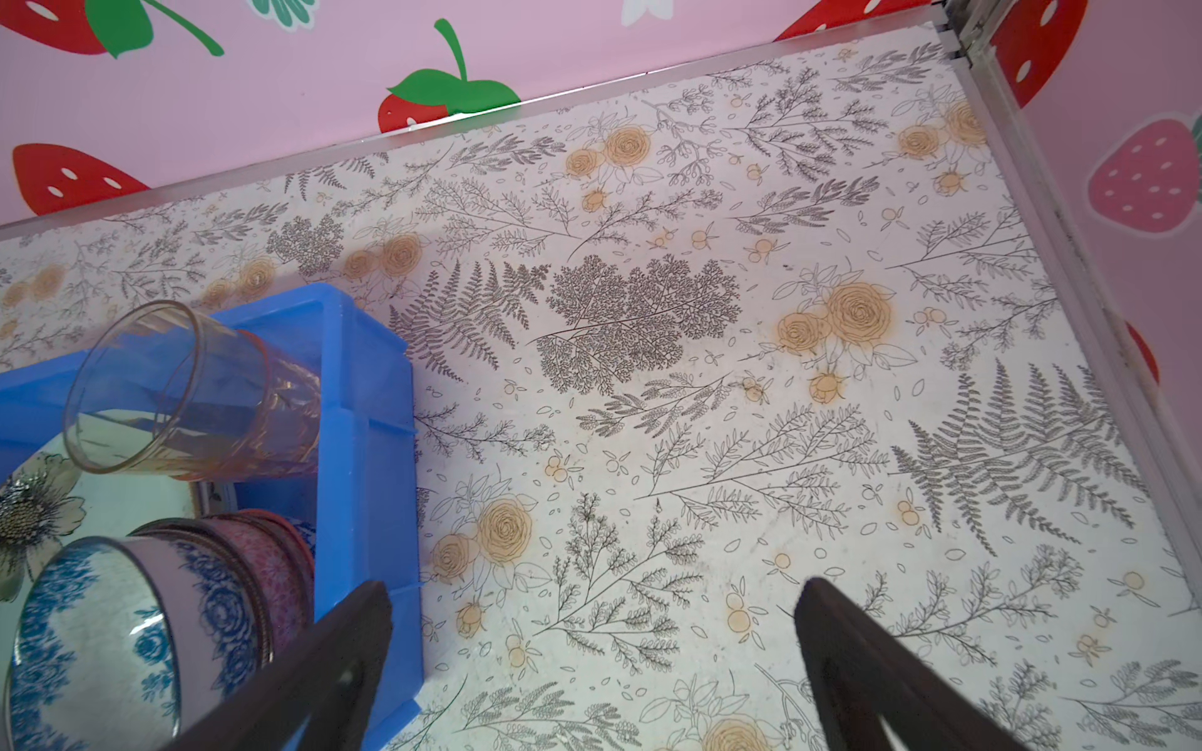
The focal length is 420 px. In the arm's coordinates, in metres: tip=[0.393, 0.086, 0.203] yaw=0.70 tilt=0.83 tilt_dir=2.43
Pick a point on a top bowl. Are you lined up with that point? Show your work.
Top bowl: pixel (97, 637)
Spot straight below the gripper: (641, 557)
Gap right in the image ≈ -0.210 m
Gap up in the image ≈ -0.020 m
Image right, in the arm's axes = (cos(yaw), sin(yaw)) = (cos(0.70), sin(0.70)) = (0.765, 0.644)
Image up, in the arm's axes = (-sin(yaw), cos(yaw)) = (-0.644, 0.765)
Move = gap right × image right + gap up × image up = -0.210 × (0.765, 0.644) + (-0.020) × (-0.644, 0.765) = (-0.148, -0.151) m
Target = tip + move = (0.393, 0.086) + (-0.148, -0.151) = (0.245, -0.065) m
Length of the move = √((-0.148)² + (-0.151)²) = 0.211 m
Lined up (within 0.02 m)? 0.211 ≥ 0.02, so no
